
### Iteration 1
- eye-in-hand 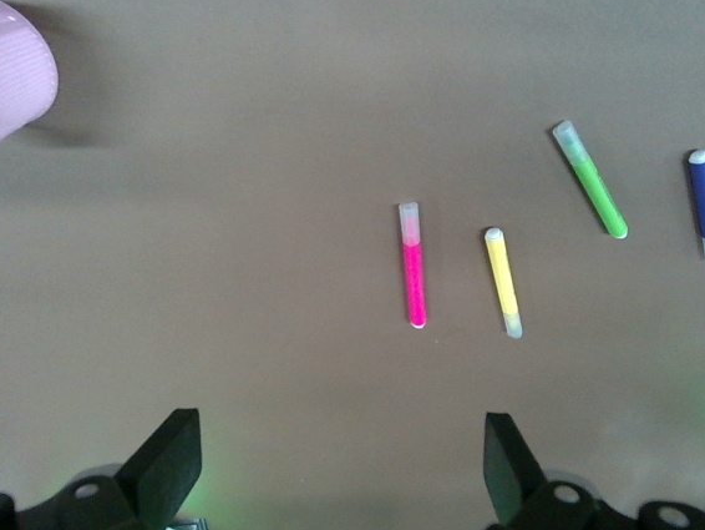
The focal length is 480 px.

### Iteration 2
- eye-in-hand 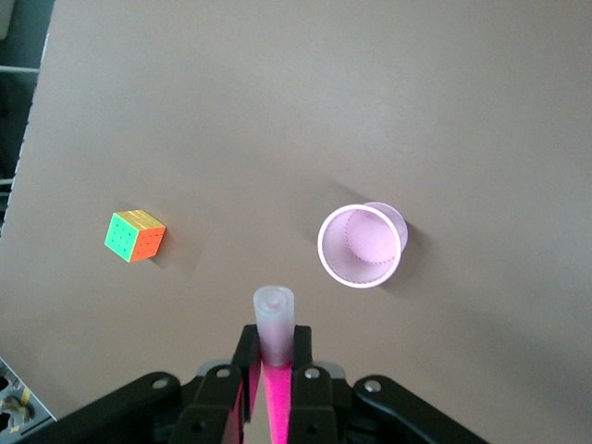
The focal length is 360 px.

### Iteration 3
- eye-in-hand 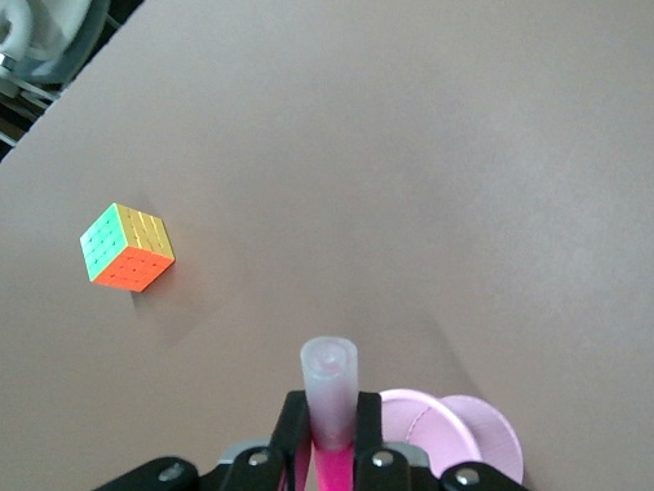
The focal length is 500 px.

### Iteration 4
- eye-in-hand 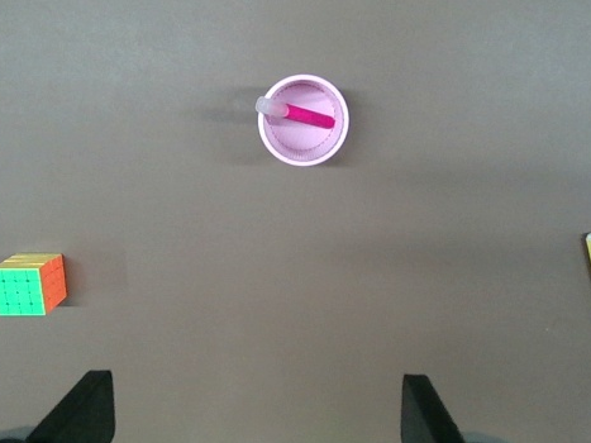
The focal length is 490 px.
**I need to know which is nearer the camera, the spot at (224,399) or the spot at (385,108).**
spot at (385,108)

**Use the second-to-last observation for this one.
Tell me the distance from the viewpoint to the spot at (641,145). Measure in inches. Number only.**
12.4

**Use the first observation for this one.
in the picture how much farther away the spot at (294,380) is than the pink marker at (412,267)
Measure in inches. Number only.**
3.1

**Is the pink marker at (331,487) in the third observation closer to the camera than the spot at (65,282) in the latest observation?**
Yes.

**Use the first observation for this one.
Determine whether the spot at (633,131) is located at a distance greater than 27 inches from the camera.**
No.

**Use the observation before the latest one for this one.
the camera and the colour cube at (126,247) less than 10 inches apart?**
No.

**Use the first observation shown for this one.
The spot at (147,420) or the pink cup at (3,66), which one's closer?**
pink cup at (3,66)

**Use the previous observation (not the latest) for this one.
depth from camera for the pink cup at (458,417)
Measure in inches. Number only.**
9.8

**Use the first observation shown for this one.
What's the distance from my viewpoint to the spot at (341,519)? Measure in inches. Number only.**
26.1

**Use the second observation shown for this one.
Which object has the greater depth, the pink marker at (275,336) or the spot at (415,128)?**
spot at (415,128)

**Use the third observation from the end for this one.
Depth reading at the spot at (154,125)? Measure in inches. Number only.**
23.1

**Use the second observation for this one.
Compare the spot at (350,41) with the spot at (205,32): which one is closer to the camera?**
spot at (350,41)

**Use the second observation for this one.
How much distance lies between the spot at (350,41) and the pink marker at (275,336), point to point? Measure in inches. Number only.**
16.4

